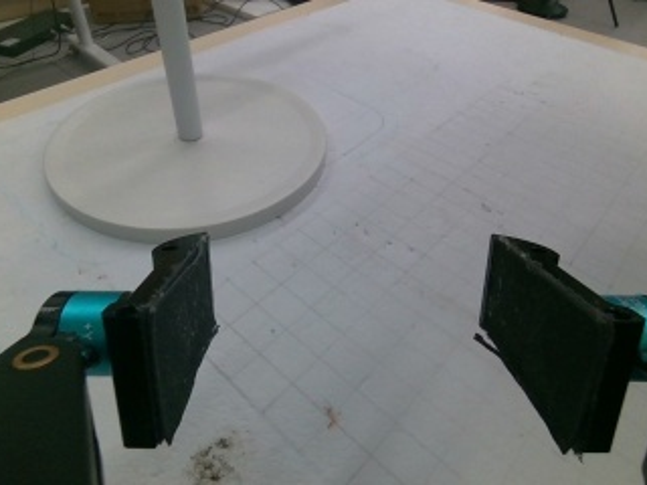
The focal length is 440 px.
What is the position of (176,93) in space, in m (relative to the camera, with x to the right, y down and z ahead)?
(-0.103, -0.104, 0.302)

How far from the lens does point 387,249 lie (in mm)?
279

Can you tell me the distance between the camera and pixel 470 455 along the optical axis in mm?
196

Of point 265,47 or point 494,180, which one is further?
point 265,47

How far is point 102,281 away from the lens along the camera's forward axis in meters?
0.246

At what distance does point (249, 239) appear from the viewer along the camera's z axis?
0.276 m

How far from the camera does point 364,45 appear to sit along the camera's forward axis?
0.495 metres

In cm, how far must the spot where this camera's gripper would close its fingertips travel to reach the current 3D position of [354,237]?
17.2

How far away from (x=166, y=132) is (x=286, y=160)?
98mm

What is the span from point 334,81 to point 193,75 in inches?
6.71

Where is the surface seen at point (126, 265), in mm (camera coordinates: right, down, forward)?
(-117, 14, 255)

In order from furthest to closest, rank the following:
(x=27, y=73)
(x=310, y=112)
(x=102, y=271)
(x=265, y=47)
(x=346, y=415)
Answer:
(x=27, y=73) > (x=265, y=47) > (x=310, y=112) > (x=102, y=271) > (x=346, y=415)

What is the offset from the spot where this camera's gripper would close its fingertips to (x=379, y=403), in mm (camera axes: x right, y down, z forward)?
(21, 69, 95)

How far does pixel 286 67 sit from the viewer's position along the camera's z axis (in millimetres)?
445

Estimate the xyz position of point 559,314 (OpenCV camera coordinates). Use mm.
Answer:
(43, 13, 82)

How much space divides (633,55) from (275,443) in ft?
2.025

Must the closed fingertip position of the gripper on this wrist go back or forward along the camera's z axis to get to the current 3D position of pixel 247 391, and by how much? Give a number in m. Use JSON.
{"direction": "forward", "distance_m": 0.095}

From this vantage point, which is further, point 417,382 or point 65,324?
point 417,382

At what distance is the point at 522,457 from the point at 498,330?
0.124 metres

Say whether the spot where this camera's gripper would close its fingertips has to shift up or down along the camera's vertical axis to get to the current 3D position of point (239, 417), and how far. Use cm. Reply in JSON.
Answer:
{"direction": "down", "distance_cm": 7.3}

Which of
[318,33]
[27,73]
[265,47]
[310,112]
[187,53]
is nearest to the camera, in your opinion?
[187,53]

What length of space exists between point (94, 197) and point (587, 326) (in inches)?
11.21

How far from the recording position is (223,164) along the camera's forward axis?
31.1 centimetres

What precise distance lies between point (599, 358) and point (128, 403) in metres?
0.078

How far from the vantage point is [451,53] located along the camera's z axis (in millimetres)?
493

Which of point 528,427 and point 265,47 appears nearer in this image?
point 528,427

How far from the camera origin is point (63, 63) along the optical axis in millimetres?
1699
